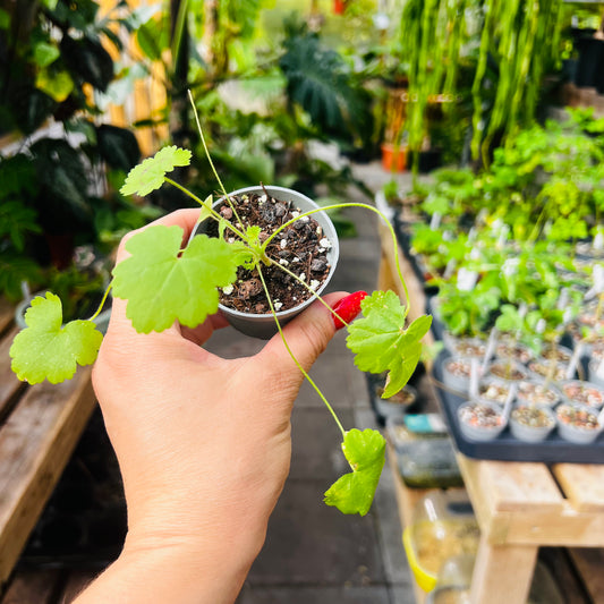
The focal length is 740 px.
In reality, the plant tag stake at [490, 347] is 1.0 centimetres wide.
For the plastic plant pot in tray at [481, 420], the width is 5.7 centimetres.
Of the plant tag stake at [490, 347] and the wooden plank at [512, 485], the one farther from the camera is the plant tag stake.
